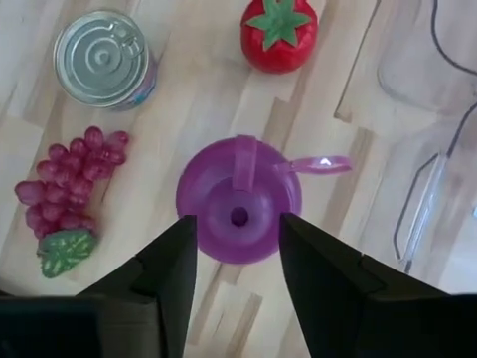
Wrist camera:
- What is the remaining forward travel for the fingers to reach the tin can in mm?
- About 203 mm, forward only.
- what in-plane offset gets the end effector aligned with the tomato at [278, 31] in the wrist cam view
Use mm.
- 39 mm right and 73 mm up to line up with the tomato at [278, 31].
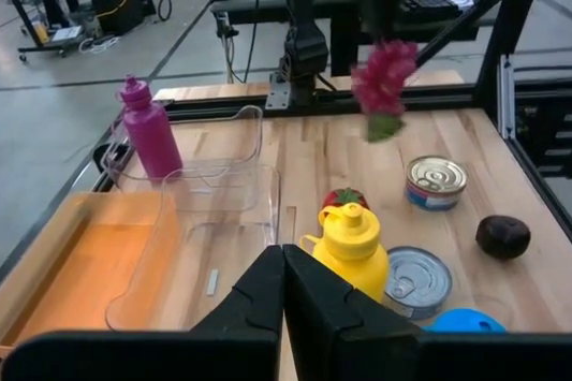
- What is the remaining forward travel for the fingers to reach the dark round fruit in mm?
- About 284 mm, forward only.
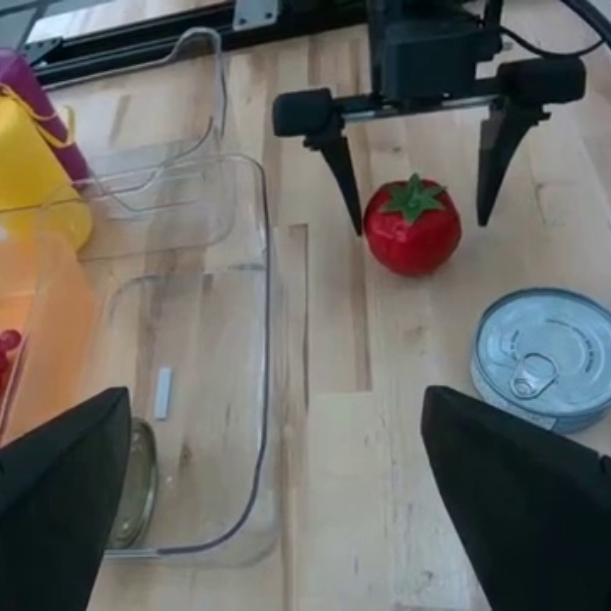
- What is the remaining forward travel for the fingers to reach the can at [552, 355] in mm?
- About 197 mm, forward only.
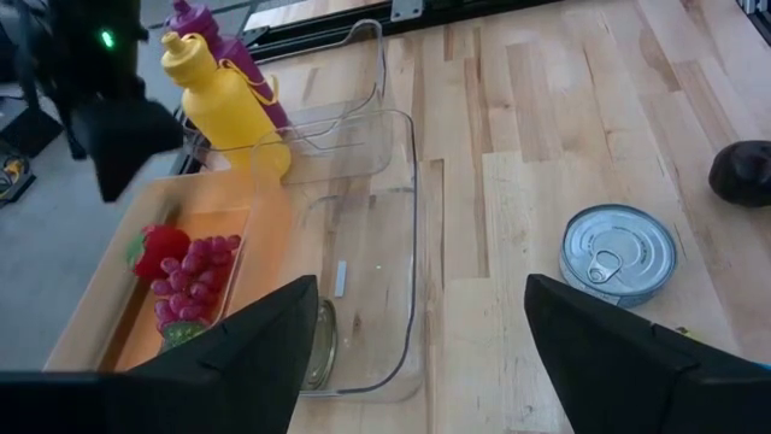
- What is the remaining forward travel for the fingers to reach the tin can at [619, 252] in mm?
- About 197 mm, forward only.
